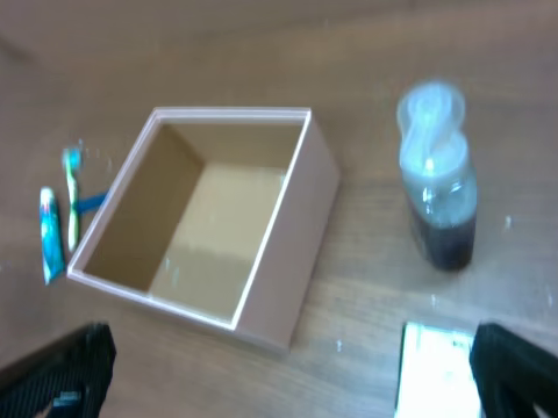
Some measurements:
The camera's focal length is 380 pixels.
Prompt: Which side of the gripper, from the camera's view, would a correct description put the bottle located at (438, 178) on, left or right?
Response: Right

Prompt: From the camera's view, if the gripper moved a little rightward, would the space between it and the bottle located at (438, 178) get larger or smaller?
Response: Smaller

